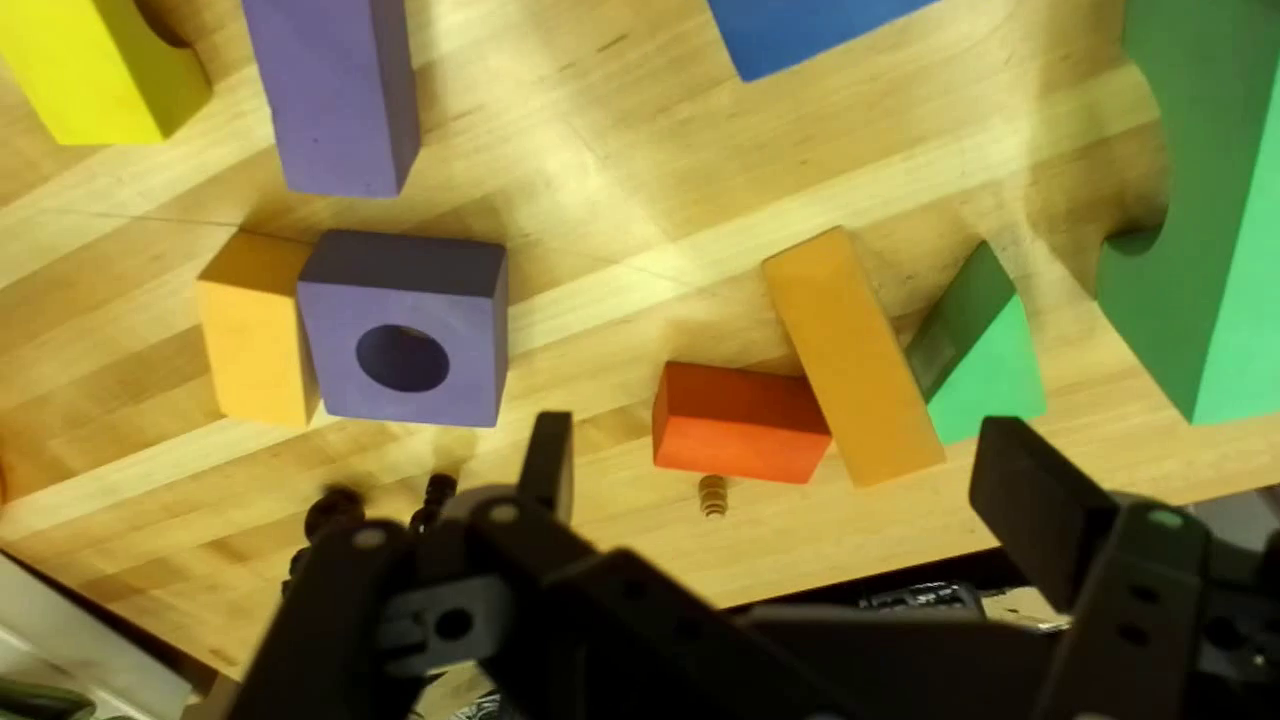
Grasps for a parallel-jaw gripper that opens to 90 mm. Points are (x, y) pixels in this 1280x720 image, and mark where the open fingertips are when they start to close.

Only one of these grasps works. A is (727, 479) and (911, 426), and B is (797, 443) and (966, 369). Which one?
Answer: B

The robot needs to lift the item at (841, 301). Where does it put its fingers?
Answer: [[810, 417], [929, 367]]

